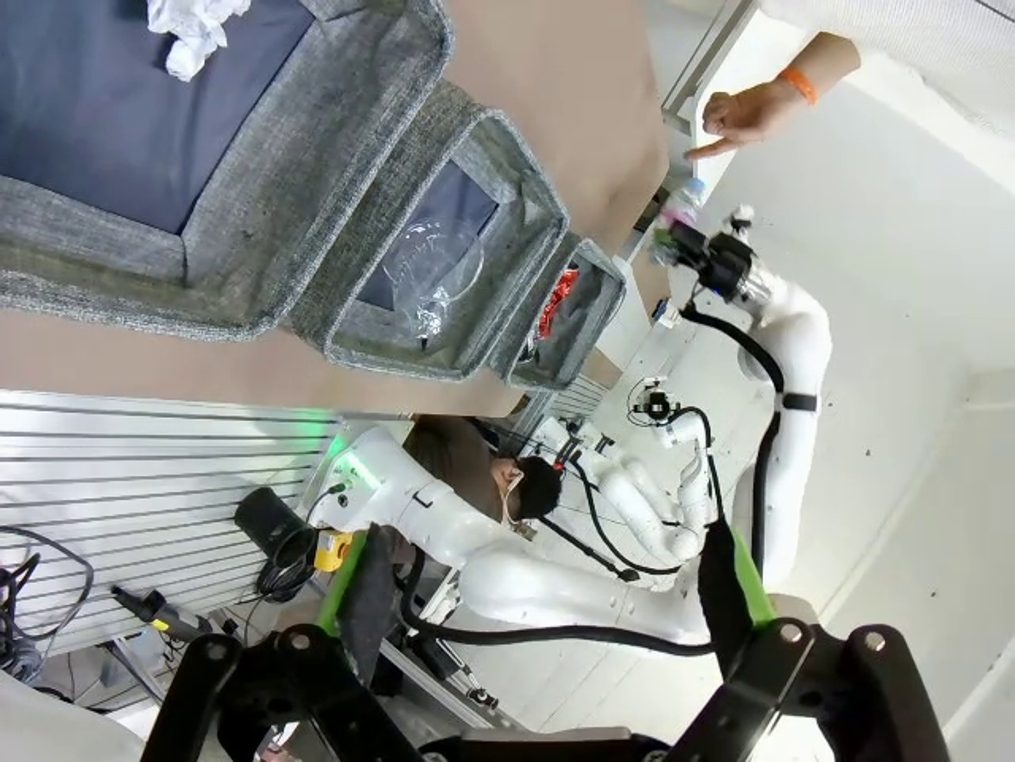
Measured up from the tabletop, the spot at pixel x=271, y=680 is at 27.4 centimetres.
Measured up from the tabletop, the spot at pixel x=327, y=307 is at 6.1 centimetres.
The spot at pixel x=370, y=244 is 6.4 centimetres above the tabletop.
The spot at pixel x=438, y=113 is 5.4 centimetres above the tabletop.
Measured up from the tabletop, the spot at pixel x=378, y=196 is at 5.1 centimetres.
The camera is 30.4 centimetres above the tabletop.
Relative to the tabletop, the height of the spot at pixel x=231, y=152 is 0.0 centimetres.
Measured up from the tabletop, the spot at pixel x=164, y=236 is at 0.0 centimetres.
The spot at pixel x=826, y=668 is 35.3 centimetres above the tabletop.
